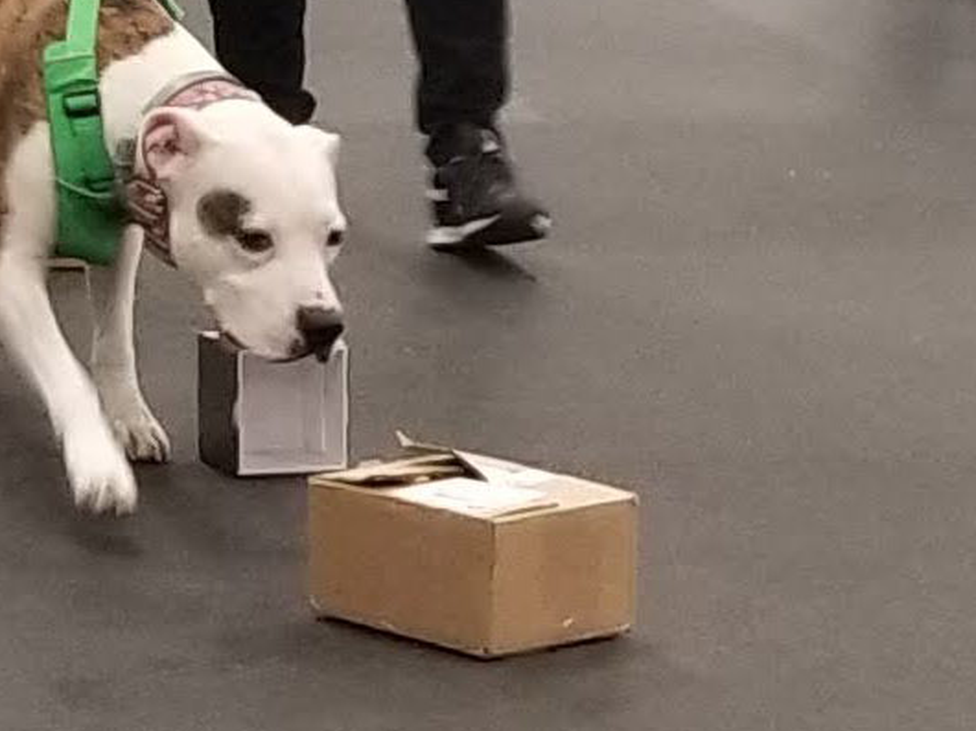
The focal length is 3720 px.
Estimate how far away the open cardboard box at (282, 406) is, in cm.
341.4
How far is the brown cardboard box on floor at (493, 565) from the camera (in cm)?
295.5
